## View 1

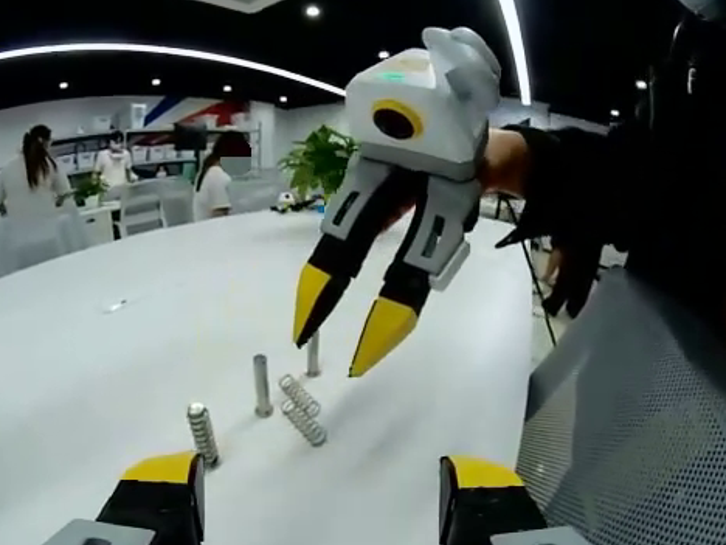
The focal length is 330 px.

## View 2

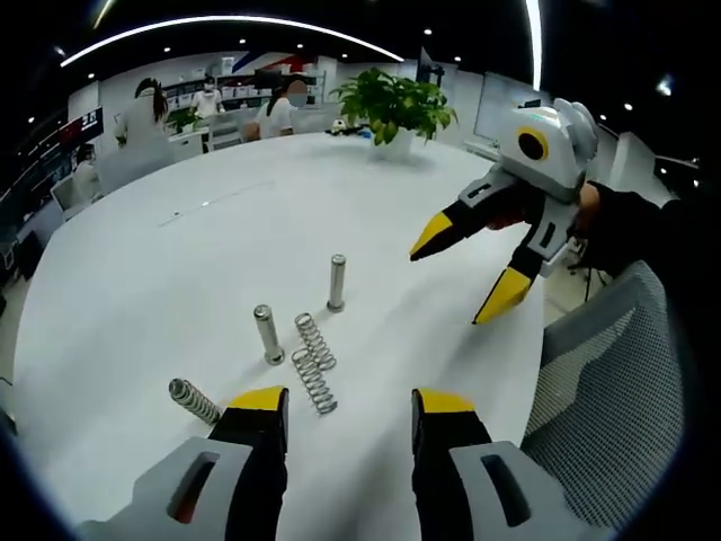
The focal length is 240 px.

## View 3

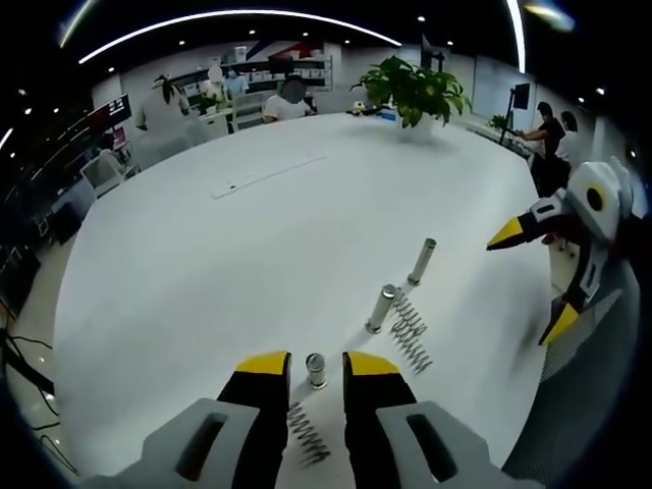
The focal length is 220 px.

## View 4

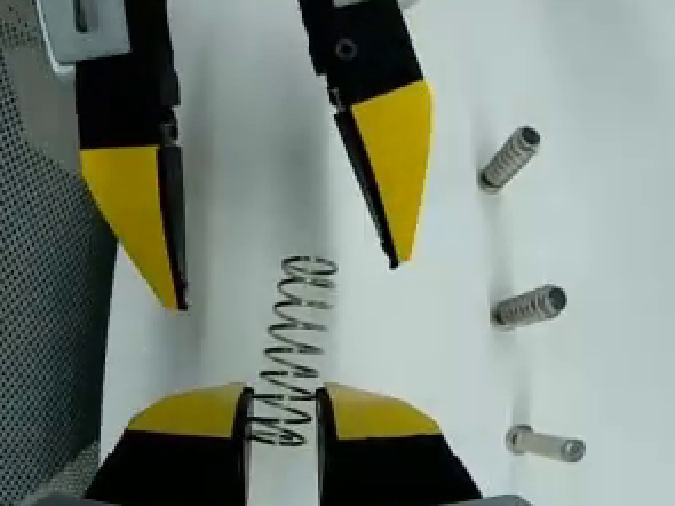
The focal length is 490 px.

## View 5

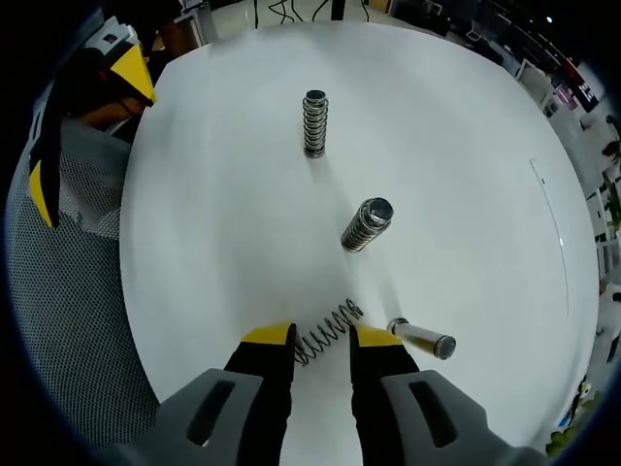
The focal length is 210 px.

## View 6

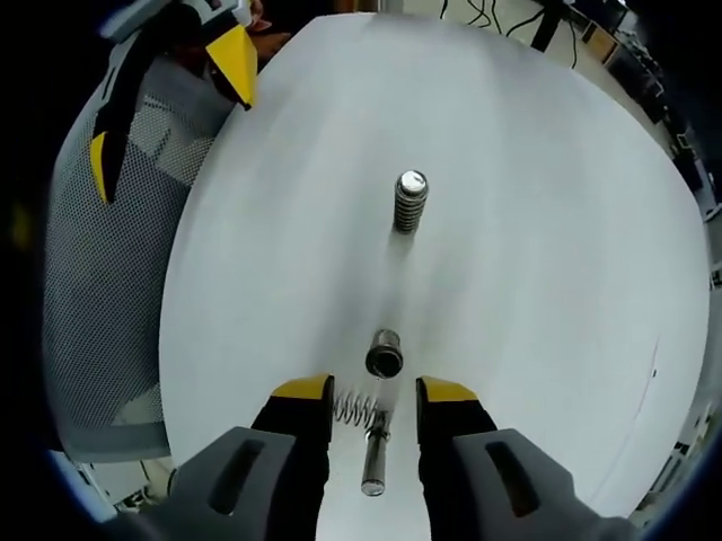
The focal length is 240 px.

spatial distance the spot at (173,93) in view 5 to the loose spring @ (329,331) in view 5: 34.7cm.
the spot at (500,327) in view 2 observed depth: 22.6cm.
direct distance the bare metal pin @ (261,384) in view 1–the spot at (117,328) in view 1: 29.0cm.
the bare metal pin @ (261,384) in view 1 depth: 24.7cm.
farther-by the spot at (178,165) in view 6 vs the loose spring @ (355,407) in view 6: 3.0cm.
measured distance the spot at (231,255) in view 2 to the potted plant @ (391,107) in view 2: 61.7cm.
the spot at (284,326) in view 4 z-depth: 24.3cm.
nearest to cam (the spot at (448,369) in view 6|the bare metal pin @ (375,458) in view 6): The bare metal pin @ (375,458) in view 6.
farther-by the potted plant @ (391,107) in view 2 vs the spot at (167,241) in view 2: 27.9cm.
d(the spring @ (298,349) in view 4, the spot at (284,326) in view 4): 1.4cm.
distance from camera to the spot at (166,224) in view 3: 32.2cm.
